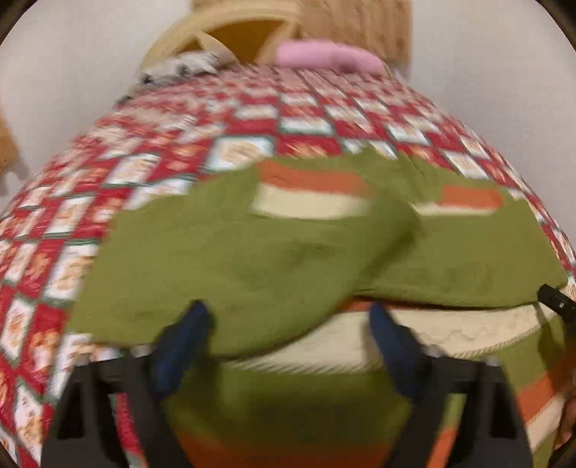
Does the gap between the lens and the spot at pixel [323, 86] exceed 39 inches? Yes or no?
No.

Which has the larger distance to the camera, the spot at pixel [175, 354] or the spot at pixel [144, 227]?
The spot at pixel [144, 227] is the more distant one.

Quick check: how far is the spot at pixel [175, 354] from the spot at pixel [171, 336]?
Best guess: 0.4 inches.

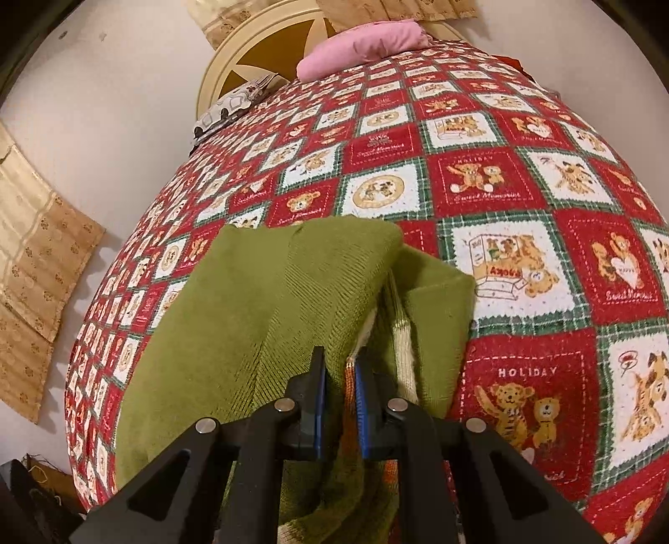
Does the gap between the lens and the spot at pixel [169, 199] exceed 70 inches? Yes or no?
No.

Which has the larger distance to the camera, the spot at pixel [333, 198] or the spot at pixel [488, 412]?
The spot at pixel [333, 198] is the more distant one.

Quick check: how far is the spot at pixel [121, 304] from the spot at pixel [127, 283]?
Best guess: 2.4 inches.

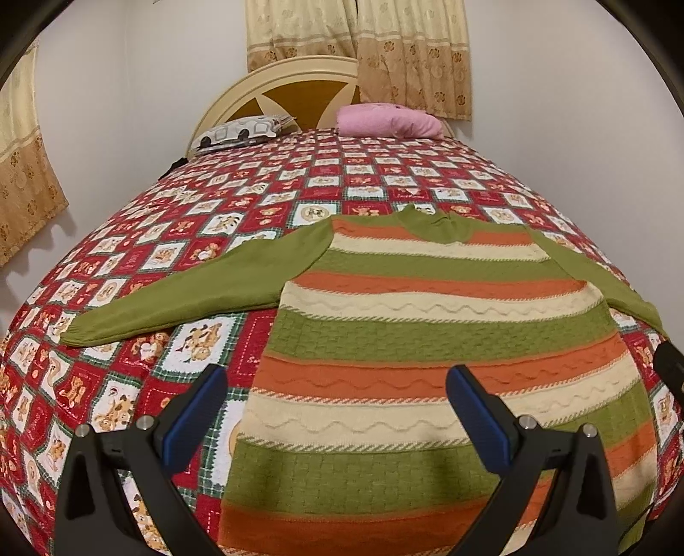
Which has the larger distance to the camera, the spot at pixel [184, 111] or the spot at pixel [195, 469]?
The spot at pixel [184, 111] is the more distant one.

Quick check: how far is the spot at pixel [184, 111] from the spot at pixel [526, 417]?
Best guess: 87.7 inches.

